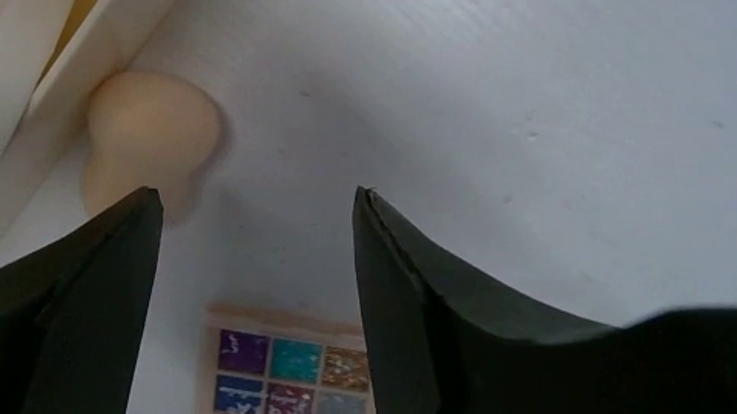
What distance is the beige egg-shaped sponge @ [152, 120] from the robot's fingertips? Distance is 4.2 cm.
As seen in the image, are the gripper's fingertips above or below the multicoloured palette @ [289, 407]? The gripper's fingertips appear above the multicoloured palette @ [289, 407] in the image.
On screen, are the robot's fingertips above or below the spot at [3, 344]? In the frame, the robot's fingertips are above the spot at [3, 344].
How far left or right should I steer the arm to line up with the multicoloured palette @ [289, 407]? Maybe 0.9 cm to the right.
